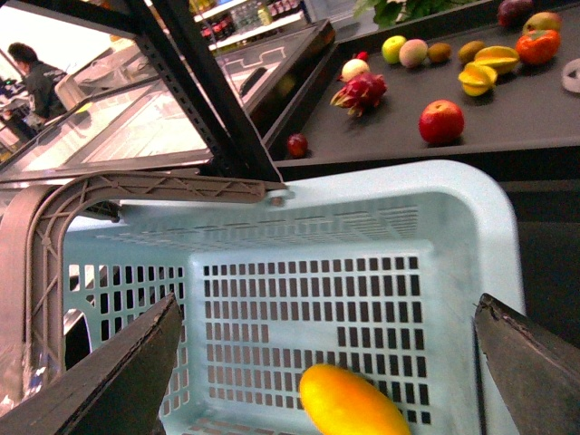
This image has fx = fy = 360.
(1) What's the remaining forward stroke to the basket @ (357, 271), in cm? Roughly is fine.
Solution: It's 24 cm.
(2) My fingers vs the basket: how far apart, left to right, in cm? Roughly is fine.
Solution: I'd say 6 cm to the right.
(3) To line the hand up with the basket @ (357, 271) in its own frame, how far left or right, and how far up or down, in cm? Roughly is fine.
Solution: Go 6 cm to the right and 18 cm down.
